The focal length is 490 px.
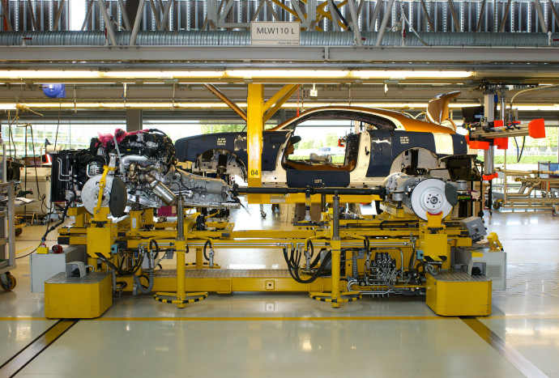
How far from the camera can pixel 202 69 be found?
6.70 metres

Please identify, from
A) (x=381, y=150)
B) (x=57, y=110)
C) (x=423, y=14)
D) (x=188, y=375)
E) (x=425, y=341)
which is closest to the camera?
(x=188, y=375)

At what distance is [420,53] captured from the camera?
21.6 feet

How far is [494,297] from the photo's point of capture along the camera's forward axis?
5469 mm

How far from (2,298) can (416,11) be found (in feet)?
38.4

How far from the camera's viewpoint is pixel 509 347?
13.1ft

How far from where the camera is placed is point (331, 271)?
5184 millimetres

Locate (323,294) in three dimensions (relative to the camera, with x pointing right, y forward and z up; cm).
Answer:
(47, 528, -113)

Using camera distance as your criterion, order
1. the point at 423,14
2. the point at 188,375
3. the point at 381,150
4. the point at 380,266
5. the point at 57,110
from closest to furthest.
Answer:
the point at 188,375 → the point at 380,266 → the point at 381,150 → the point at 423,14 → the point at 57,110

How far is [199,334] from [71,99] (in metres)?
10.3

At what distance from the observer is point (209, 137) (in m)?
8.09

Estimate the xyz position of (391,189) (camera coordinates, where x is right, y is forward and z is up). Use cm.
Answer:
(129, 566, 0)

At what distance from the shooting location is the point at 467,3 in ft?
41.3

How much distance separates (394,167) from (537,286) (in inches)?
126

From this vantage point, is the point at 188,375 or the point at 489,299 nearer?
the point at 188,375

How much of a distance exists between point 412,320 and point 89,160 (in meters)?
3.79

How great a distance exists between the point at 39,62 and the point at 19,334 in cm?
404

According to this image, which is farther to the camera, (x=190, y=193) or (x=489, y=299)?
(x=190, y=193)

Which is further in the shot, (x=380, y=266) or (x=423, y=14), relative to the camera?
(x=423, y=14)

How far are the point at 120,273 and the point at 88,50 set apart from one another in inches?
122

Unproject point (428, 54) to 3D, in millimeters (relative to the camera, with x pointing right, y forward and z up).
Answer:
(2008, 6598, 1807)

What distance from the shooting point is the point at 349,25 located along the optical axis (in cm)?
834

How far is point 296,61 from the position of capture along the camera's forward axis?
6.61 m
